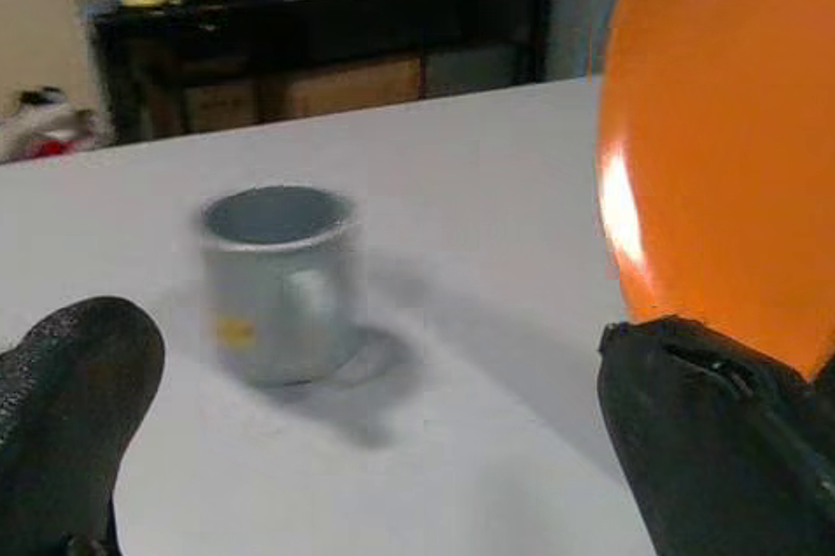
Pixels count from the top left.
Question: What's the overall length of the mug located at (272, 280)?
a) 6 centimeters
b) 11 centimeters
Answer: b)

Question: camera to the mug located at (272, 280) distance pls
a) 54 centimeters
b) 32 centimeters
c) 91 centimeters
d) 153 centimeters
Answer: b)

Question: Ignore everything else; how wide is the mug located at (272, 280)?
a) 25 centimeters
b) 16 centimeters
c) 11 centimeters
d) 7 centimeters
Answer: d)

